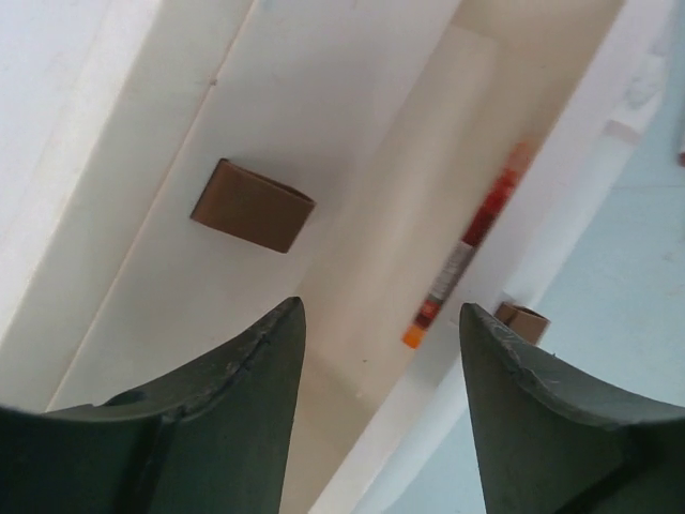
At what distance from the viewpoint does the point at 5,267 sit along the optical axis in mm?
120

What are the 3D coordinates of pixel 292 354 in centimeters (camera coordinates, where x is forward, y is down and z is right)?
(13.3, 2.8, -1.4)

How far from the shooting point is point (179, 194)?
13.0cm

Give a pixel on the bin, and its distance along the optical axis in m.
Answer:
(355,129), 0.162 m

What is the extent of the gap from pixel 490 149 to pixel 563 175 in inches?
3.76

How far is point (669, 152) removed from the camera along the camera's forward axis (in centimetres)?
24.9

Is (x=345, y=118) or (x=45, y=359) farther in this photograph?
(x=345, y=118)

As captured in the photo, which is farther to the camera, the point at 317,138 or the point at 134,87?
the point at 317,138

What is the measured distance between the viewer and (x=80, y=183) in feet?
0.367

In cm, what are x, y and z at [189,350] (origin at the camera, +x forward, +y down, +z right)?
(16.7, 3.3, -5.3)

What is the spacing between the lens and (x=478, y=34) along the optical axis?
0.735 feet

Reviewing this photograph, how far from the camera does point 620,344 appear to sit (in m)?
0.252

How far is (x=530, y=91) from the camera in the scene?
21.5cm

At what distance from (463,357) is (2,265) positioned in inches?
4.91

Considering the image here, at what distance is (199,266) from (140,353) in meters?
0.035

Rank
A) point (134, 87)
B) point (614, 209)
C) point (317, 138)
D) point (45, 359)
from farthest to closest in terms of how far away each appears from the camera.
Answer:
point (614, 209)
point (317, 138)
point (45, 359)
point (134, 87)

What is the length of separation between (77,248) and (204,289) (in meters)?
0.044

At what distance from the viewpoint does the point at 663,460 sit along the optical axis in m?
0.043
